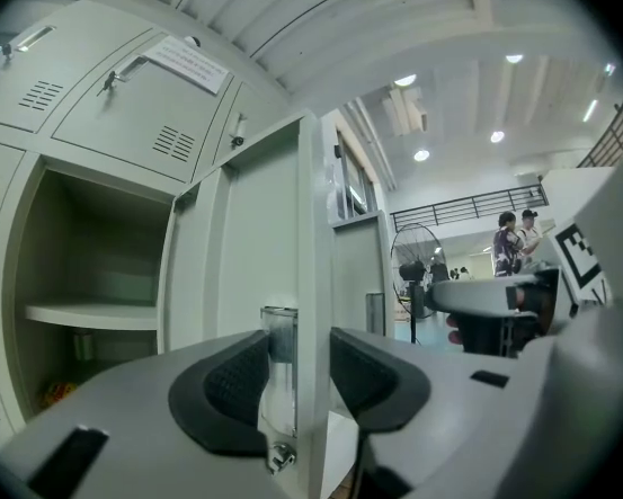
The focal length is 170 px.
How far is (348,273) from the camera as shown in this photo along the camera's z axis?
34.1 centimetres

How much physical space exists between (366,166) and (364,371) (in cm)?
579.4

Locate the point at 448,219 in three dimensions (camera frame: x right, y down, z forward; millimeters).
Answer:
(4873, -1079, 5140)

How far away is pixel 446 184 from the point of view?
5.00 meters

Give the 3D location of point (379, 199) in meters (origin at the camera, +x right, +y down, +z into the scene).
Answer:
(2.420, -1.767, 5.784)

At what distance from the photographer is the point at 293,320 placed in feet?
0.31

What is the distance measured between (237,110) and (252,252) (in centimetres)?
45.6

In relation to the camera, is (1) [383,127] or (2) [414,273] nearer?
(2) [414,273]

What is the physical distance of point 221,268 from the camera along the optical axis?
0.450 feet

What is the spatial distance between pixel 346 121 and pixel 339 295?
14.604 ft

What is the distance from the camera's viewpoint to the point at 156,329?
174mm

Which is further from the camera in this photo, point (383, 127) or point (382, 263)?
point (383, 127)

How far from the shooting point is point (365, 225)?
0.34 m

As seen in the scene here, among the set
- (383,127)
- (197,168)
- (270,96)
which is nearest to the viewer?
(197,168)

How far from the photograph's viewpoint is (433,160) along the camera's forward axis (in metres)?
4.99

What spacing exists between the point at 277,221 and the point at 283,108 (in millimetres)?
1638

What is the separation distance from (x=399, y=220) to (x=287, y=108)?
605.1cm

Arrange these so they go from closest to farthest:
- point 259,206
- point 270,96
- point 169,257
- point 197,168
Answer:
point 259,206 < point 169,257 < point 197,168 < point 270,96

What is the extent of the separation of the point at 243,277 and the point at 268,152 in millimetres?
110

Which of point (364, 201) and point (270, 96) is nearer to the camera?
point (270, 96)

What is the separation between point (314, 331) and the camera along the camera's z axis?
0.09m

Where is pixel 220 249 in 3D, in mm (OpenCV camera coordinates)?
(-81, 0, 140)

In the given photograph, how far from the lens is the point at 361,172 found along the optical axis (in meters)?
4.96
